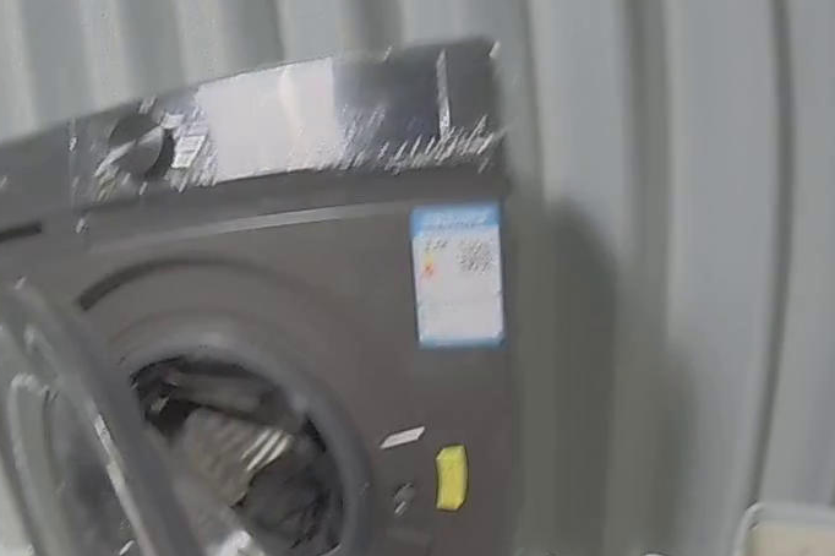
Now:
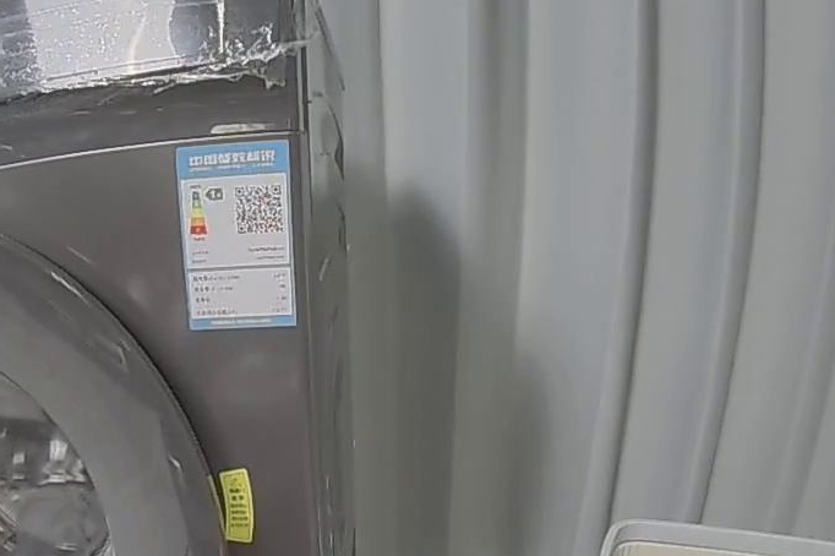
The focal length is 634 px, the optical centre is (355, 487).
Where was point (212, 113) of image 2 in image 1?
[438, 184]
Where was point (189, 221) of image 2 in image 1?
[421, 265]
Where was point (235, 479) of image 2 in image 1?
[452, 456]
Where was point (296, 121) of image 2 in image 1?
[505, 189]
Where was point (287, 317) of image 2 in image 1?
[496, 337]
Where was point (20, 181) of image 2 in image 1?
[286, 233]
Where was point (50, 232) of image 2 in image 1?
[310, 271]
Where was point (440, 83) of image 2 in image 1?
[593, 106]
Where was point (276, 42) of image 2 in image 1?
[488, 132]
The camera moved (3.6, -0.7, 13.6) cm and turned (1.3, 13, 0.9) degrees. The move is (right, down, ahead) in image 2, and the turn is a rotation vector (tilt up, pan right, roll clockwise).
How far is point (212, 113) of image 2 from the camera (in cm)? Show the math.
Same point in image 1: (438, 184)
Lens distortion: too large to triangulate
Depth by eye ≈ 32.7 cm
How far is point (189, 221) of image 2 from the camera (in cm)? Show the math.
Same point in image 1: (421, 265)
Lens distortion: too large to triangulate
Depth by eye ≈ 35.4 cm
